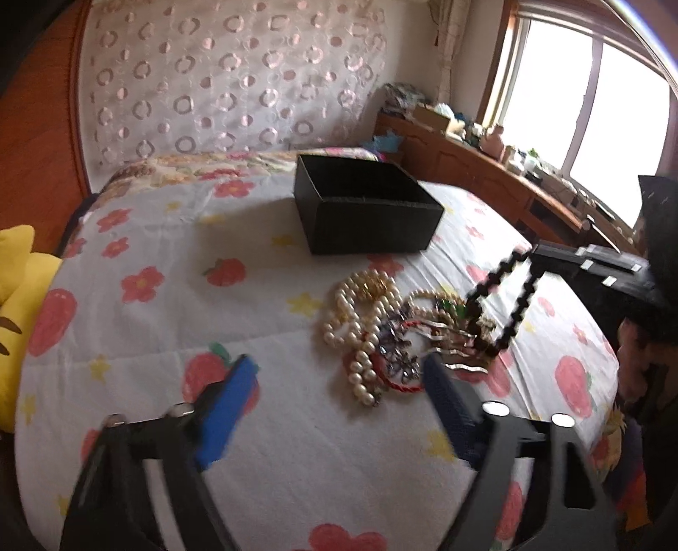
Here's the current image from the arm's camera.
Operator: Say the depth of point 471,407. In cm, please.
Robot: 7.1cm
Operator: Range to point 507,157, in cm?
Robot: 125.0cm
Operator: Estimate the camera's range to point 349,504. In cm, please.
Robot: 10.1cm
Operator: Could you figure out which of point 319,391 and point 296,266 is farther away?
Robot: point 296,266
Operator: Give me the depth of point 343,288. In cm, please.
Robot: 20.3cm
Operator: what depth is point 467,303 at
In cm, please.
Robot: 20.4cm
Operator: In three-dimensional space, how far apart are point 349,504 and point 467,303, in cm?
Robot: 17.7cm
